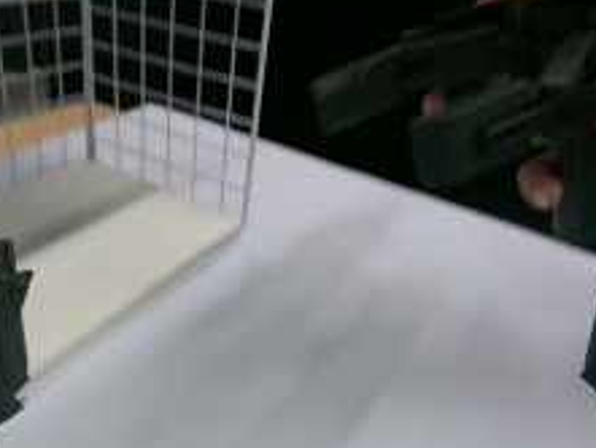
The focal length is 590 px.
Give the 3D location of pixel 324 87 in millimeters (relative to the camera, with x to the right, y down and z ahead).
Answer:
(11, -60, 261)

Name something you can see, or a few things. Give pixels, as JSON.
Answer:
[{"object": "rack", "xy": [254, 85]}]

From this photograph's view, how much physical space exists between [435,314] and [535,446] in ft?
0.357

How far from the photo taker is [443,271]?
0.447 m

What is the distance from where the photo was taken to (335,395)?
317 mm

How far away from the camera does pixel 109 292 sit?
0.339 m

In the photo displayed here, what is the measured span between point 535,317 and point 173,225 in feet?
0.855

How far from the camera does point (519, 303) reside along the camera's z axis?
16.74 inches

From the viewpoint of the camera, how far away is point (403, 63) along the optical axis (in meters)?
0.267

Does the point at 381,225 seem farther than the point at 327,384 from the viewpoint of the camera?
Yes

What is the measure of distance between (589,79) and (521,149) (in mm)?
40

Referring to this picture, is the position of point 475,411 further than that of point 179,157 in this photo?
No

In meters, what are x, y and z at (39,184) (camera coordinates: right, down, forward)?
(-0.199, -0.030, 0.436)

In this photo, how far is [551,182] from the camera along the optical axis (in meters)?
0.261

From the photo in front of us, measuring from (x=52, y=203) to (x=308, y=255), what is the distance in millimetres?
192

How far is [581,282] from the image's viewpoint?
1.534 ft

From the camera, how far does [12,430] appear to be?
0.848ft

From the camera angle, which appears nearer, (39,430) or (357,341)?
(39,430)
